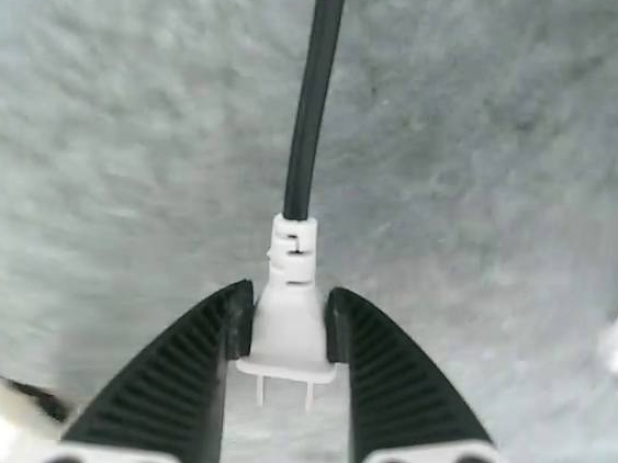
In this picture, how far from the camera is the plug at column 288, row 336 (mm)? approximately 121mm
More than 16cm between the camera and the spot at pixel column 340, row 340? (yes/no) no
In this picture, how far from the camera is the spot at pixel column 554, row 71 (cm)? approximately 10.4cm
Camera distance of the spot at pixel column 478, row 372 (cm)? approximately 16.9cm
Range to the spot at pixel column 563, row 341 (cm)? approximately 15.2cm
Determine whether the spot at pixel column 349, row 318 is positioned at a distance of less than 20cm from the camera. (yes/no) yes
